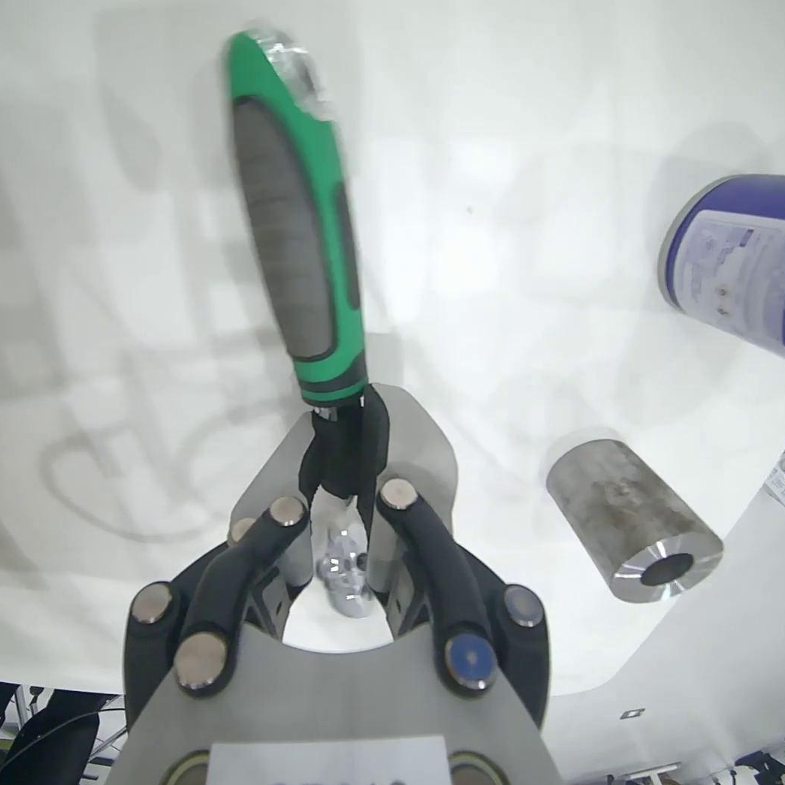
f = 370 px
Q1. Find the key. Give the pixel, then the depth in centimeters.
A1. I can't see the key here.

